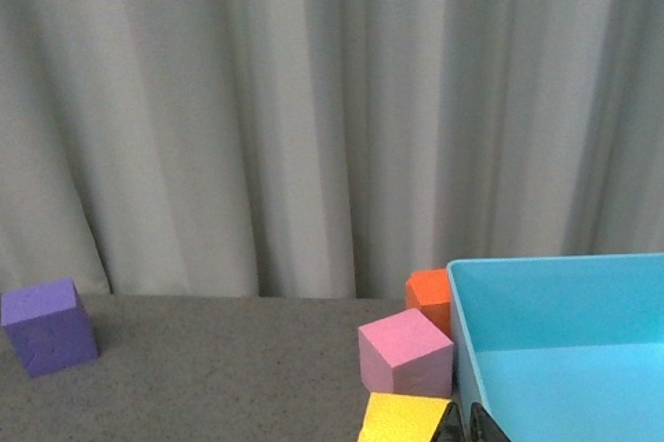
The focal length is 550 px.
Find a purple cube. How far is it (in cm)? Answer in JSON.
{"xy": [43, 318], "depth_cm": 48.8}
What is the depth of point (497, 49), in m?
0.54
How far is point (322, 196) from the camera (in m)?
0.56
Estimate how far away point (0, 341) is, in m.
0.56
